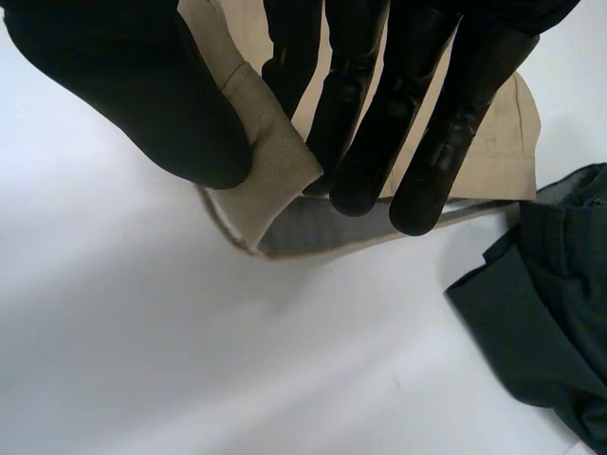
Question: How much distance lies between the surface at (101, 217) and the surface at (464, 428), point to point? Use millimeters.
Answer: roughly 296 millimeters

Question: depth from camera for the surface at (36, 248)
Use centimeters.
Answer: roughly 20 centimeters

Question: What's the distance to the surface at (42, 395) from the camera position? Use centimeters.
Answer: roughly 19 centimeters

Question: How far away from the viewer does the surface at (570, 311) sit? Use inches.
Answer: roughly 11 inches

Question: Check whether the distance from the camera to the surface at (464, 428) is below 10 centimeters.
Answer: no

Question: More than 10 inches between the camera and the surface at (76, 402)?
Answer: no

